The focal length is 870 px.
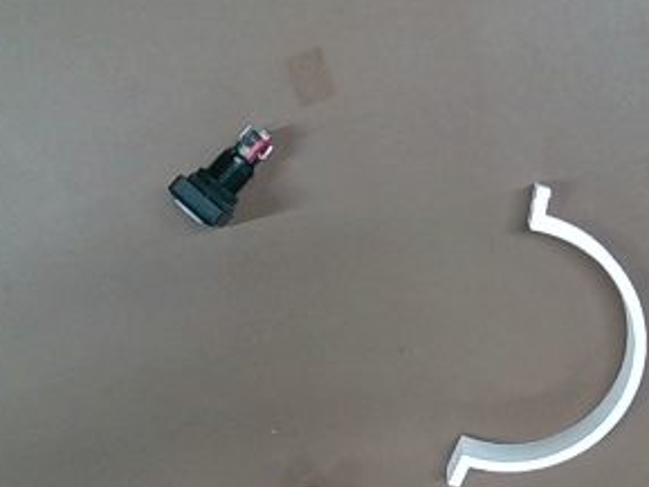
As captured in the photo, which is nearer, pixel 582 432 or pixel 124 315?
pixel 582 432

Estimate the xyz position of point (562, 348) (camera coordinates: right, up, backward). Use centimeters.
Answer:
(14.6, -6.4, -51.9)

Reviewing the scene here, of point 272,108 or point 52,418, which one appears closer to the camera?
point 272,108

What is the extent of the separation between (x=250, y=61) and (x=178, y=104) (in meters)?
0.050

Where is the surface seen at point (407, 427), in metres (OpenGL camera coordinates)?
(0.053, -0.116, -0.542)

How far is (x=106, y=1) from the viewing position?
0.525 metres

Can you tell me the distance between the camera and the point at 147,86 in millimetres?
530

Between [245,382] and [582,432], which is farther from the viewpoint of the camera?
[245,382]

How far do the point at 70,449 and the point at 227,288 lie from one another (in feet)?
0.508

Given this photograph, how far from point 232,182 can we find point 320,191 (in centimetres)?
5.3

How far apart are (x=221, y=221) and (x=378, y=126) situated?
0.107 metres

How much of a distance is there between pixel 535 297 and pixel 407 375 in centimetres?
9.3

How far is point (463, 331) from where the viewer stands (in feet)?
1.726

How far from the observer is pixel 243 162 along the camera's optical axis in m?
0.504

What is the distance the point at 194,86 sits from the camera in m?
0.525

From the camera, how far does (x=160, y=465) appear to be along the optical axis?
0.570 meters

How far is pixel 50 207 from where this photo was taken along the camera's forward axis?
551 mm

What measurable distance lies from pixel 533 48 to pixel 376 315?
182 mm

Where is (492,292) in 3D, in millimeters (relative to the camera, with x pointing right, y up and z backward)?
(102, -30, -519)

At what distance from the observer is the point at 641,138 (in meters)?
0.492

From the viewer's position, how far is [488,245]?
20.28 inches
